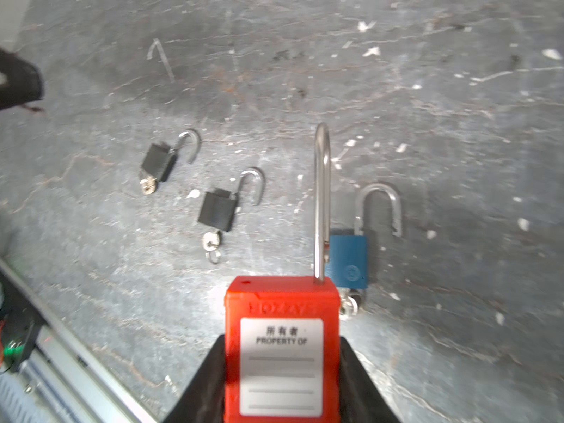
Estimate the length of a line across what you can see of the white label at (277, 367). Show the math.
Actual size ≈ 2.7 cm
Opposite edges: (240, 367), (323, 368)
Apparent size = sqrt((323 - 240)^2 + (368 - 367)^2) = 83 px
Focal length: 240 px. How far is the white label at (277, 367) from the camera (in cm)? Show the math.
Depth = focal length * actual size / apparent size = 240 * 2.7 / 83 = 7.8 cm
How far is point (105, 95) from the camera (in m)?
0.306
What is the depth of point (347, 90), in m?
0.197
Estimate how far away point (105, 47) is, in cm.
31.9
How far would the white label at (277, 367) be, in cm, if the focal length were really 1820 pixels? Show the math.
Depth = focal length * actual size / apparent size = 1820 * 2.7 / 83 = 59.2 cm
